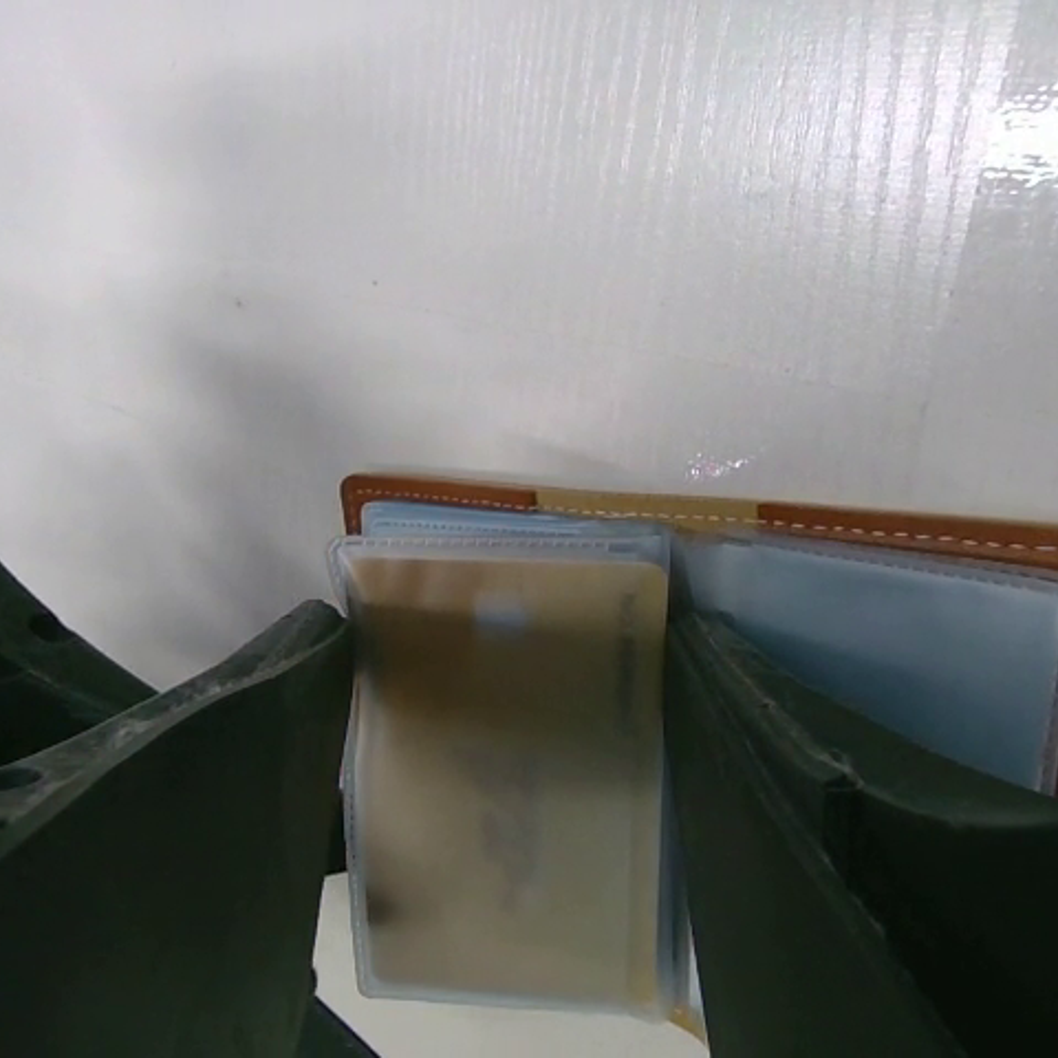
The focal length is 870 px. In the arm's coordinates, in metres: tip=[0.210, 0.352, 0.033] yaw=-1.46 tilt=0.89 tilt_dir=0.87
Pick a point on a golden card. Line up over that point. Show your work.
Golden card: at (510, 752)
Going straight down, the gripper lands at: (508, 630)
Gap right in the picture ~ 0.003 m
Gap up in the picture ~ -0.020 m
Picture right, in the arm's axes = (cos(yaw), sin(yaw)) = (cos(-1.46), sin(-1.46)) = (0.111, -0.994)
Picture up, in the arm's axes = (-sin(yaw), cos(yaw)) = (0.994, 0.111)
Move = gap right * picture right + gap up * picture up = 0.003 * (0.111, -0.994) + (-0.020) * (0.994, 0.111) = (-0.020, -0.005) m
Target = tip + move = (0.210, 0.352) + (-0.020, -0.005) = (0.190, 0.347) m
Length of the move = sqrt((-0.020)**2 + (-0.005)**2) = 0.021 m
Lined up to begin with (within 0.02 m)? 0.021 >= 0.02, so no
